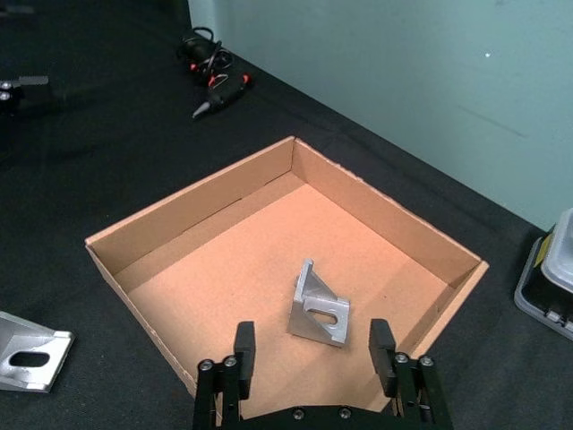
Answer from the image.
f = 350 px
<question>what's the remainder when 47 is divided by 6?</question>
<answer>The remainder is 5.</answer>
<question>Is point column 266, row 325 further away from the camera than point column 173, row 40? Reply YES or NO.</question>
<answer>NO</answer>
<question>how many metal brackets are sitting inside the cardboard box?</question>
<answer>There is one metal bracket in the box.</answer>
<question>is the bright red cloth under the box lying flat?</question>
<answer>The cloth is black, not red.</answer>
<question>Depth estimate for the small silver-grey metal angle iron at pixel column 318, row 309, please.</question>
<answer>25 centimetres</answer>
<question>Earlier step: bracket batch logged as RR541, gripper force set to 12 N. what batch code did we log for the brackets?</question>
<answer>RR541</answer>
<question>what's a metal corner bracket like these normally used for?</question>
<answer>It's used to join two parts firmly at a right angle.</answer>
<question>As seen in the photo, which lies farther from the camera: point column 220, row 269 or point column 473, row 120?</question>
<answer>point column 473, row 120</answer>
